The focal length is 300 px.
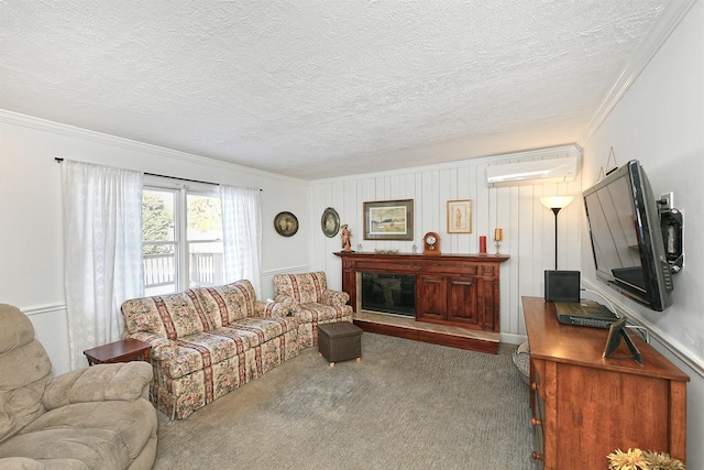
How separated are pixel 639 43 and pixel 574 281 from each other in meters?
1.62

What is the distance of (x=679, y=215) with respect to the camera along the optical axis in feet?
4.14

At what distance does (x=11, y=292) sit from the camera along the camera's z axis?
236cm

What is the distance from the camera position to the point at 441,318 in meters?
4.16

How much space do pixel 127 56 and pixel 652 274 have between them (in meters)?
2.68

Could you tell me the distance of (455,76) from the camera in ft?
6.00

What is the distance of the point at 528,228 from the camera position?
377cm

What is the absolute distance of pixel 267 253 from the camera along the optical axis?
15.3ft

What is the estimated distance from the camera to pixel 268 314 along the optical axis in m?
3.74

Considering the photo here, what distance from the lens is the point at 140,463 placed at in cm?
173

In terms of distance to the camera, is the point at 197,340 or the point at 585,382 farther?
the point at 197,340

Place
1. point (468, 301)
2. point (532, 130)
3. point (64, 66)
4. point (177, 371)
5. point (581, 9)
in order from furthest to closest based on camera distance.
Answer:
1. point (468, 301)
2. point (532, 130)
3. point (177, 371)
4. point (64, 66)
5. point (581, 9)

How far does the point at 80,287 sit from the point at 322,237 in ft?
11.0

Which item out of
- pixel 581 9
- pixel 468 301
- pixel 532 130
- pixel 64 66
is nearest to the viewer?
pixel 581 9

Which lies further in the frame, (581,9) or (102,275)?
(102,275)

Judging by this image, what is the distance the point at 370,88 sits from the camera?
1969 millimetres

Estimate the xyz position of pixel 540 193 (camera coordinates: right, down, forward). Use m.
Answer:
(2.32, -0.52, 3.68)

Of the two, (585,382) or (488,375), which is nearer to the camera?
(585,382)

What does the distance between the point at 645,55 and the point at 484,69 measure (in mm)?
769

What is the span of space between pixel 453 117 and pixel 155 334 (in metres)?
3.32

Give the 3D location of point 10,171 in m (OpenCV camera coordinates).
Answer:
(-2.72, -0.51, 2.38)

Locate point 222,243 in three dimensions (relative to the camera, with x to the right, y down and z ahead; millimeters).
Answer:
(-1735, 118, 4008)

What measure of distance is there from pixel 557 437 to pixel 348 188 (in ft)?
14.0
